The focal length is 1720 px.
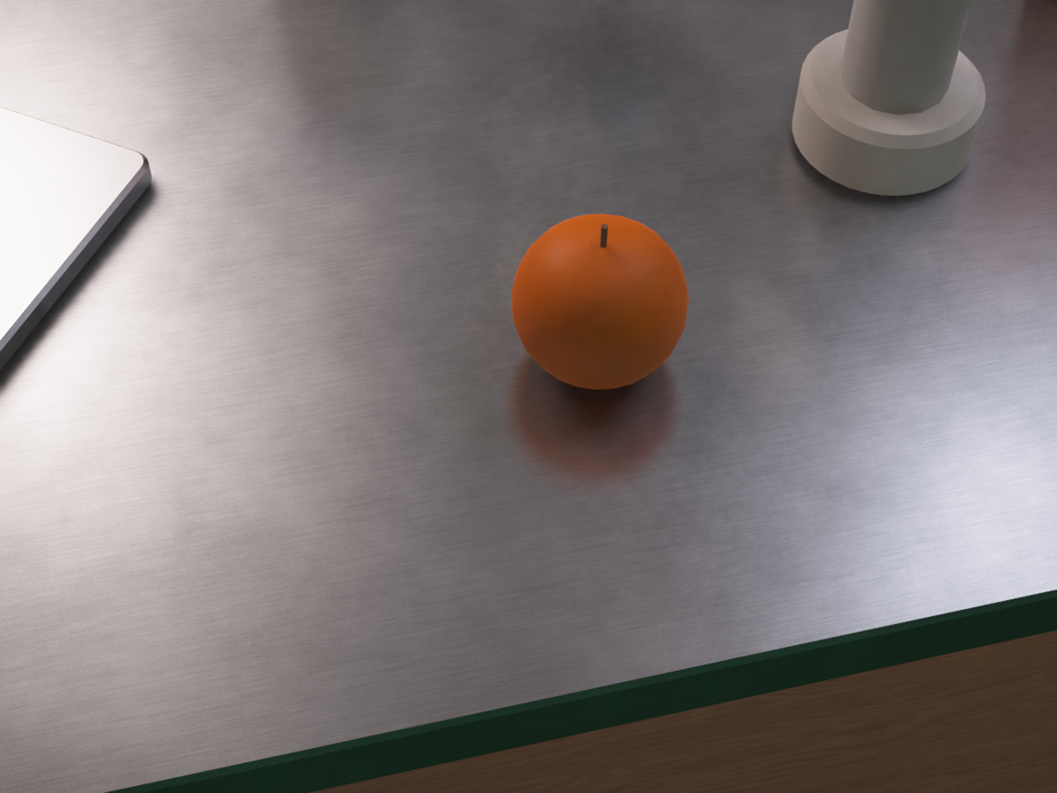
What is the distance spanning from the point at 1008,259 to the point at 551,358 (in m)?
0.21

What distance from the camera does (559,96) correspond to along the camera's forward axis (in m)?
0.77

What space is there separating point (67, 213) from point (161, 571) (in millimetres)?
176

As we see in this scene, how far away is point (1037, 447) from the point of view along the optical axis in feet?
2.14

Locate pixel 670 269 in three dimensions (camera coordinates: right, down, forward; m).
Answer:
(0.053, -0.047, 0.637)

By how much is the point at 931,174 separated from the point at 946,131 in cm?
2.1

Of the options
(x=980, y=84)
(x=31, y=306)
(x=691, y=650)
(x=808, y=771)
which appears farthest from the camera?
(x=808, y=771)

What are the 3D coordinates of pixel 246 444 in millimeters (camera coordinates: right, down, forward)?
(-107, 18, 650)

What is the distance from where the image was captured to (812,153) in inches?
28.98

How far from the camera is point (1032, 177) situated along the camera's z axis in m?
0.74

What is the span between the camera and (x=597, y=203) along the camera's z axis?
2.396ft

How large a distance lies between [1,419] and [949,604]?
0.36m

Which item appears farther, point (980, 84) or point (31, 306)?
point (980, 84)

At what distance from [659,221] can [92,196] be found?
0.778ft

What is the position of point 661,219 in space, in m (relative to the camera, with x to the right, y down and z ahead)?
(0.056, -0.075, 0.725)

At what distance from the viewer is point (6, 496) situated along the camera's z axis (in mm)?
634

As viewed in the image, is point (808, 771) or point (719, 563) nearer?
point (719, 563)

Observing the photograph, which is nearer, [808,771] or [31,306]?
[31,306]

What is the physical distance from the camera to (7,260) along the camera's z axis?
691mm

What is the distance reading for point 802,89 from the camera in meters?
0.73

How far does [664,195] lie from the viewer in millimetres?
734

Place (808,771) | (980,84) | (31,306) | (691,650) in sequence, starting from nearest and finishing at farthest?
(691,650), (31,306), (980,84), (808,771)

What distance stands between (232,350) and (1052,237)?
0.34 m
